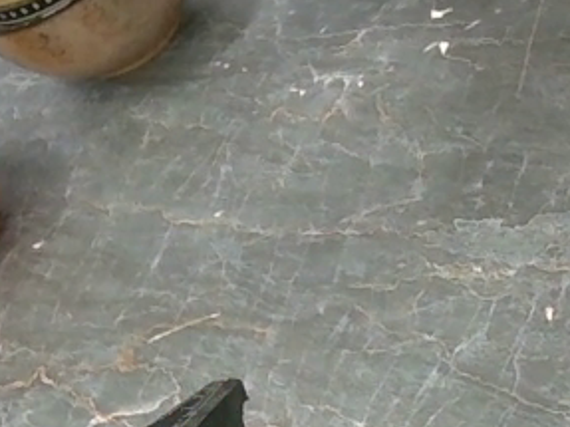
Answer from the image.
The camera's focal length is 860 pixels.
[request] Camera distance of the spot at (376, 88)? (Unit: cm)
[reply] 40.3 cm.
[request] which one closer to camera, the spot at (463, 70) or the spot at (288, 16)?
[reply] The spot at (463, 70).
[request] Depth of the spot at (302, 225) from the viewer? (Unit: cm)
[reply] 37.2 cm.
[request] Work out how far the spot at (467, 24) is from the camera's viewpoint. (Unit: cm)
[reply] 40.0 cm.
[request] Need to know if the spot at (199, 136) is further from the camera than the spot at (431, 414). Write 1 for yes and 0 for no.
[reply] 1
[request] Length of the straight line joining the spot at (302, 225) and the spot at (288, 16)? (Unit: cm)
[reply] 14.8 cm.
